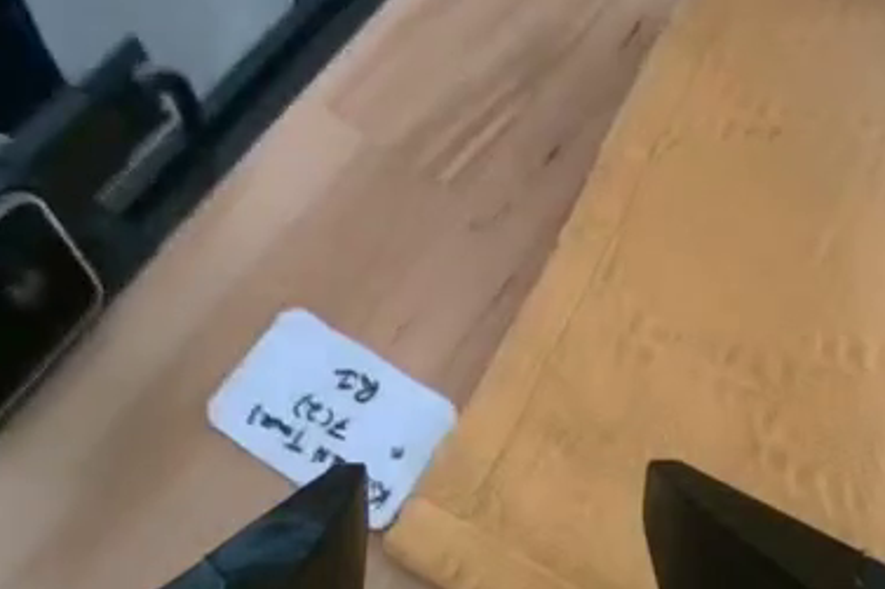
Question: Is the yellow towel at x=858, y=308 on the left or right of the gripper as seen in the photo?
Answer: That's right.

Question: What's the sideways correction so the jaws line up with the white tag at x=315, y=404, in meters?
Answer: I'd say 0.041 meters to the left.

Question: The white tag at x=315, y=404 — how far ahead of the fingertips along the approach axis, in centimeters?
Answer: Roughly 7.3 centimeters.

